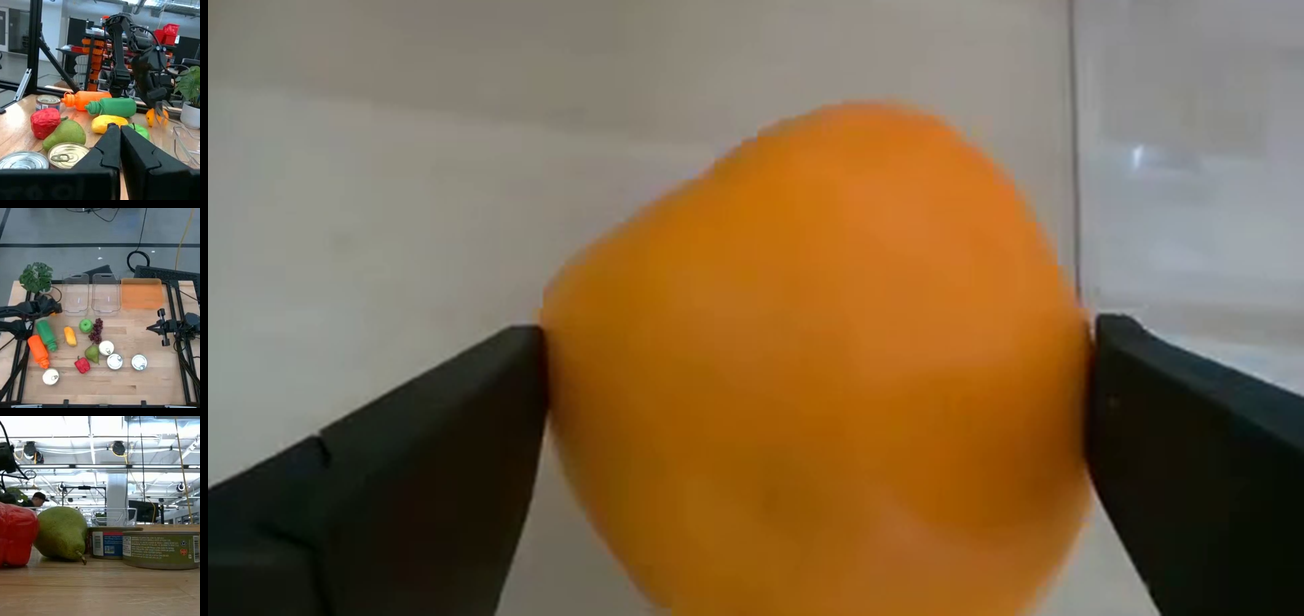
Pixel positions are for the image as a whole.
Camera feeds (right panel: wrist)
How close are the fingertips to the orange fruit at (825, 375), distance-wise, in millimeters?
16 millimeters
